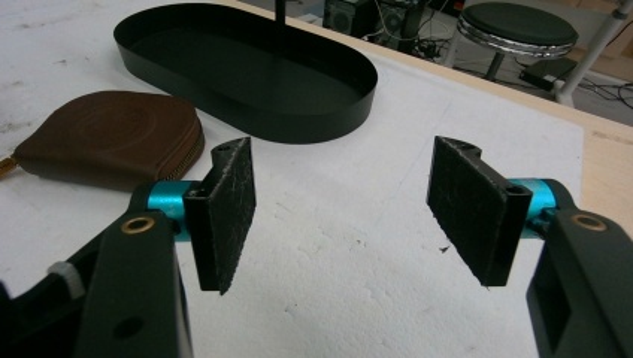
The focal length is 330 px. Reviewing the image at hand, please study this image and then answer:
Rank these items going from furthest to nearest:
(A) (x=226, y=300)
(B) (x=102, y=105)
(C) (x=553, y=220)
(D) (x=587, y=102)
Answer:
(D) (x=587, y=102) > (B) (x=102, y=105) > (A) (x=226, y=300) > (C) (x=553, y=220)

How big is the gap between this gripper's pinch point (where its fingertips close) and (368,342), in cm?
9.6

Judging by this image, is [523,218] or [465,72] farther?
[465,72]

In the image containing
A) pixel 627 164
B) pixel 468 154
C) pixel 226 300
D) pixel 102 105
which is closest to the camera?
pixel 468 154

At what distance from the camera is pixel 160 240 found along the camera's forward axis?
0.221ft

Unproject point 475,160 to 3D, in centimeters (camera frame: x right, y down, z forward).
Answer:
(4.4, -0.5, 9.0)

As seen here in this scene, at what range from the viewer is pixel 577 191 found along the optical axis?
25.8 centimetres

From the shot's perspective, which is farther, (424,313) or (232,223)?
(424,313)

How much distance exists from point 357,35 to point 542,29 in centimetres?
91.4

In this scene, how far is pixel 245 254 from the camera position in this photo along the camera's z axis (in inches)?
7.76

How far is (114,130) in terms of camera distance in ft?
0.743

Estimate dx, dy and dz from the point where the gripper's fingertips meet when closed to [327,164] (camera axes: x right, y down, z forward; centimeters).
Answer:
(0.0, -1.7, 14.7)

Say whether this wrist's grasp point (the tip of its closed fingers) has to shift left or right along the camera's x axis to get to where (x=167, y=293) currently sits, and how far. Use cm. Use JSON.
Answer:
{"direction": "left", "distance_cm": 3.4}

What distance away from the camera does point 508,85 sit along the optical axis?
68.12 inches

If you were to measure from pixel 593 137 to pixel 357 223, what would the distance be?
0.931 feet

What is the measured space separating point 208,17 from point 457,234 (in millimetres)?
428

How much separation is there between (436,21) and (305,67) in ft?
7.516

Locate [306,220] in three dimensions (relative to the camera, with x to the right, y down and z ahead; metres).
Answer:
(-0.006, 0.028, 0.218)

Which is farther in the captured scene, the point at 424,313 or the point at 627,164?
the point at 627,164

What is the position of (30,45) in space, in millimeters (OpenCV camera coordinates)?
(-320, -149, 362)

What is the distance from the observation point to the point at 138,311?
52 mm

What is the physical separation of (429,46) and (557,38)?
3.691ft

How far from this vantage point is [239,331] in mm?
165

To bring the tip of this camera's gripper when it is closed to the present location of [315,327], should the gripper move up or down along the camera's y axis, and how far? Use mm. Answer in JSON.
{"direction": "down", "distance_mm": 72}

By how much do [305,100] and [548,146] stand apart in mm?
231

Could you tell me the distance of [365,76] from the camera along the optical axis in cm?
33.8

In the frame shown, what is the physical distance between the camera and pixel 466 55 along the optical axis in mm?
1957
